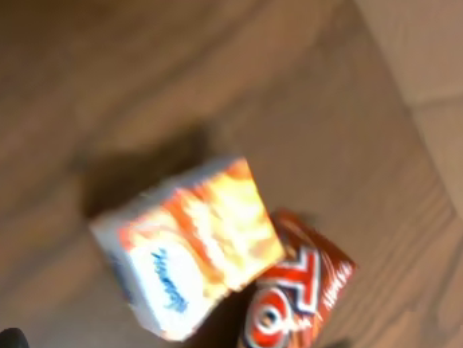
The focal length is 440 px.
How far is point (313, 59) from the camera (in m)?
0.268
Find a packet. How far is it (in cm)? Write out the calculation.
Location: (189, 242)
Edges: (122, 287), (266, 212)
Span in pixels = √((266 − 122)² + (287 − 212)²) = 162 px
Actual span ≈ 7.2 cm
Depth = focal length × actual span / span in pixels = 440 × 7.2 / 162 = 19.6 cm
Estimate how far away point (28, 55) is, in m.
0.180
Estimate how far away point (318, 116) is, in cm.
26.9
